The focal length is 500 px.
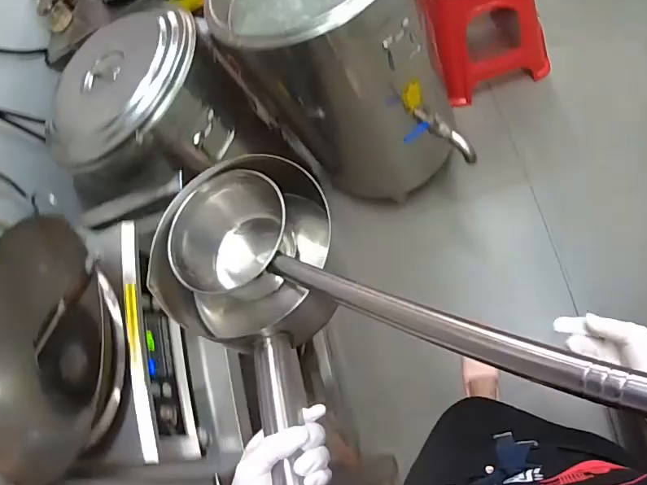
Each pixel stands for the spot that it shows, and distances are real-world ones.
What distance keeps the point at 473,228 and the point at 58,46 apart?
4.453 feet

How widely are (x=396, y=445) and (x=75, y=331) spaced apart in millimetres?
890

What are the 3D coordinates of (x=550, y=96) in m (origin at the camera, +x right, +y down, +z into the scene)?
(0.740, -0.478, 1.473)

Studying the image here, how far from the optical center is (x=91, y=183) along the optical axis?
0.988 m

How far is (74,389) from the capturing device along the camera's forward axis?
82.1cm

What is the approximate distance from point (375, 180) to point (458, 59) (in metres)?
0.488

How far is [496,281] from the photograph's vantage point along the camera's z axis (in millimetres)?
1384

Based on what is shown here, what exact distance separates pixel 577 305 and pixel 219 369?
38.29 inches

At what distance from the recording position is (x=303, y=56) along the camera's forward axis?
1.050 metres

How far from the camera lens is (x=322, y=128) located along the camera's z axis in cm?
124.5

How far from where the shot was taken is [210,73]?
39.25 inches

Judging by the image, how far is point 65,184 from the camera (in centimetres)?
101.2

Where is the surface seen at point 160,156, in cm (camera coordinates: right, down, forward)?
(-35.6, -17.7, 102.8)

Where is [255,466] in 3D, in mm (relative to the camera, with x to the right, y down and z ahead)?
(-59, 177, 367)

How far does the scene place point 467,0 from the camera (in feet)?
4.128

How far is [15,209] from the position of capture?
0.899m
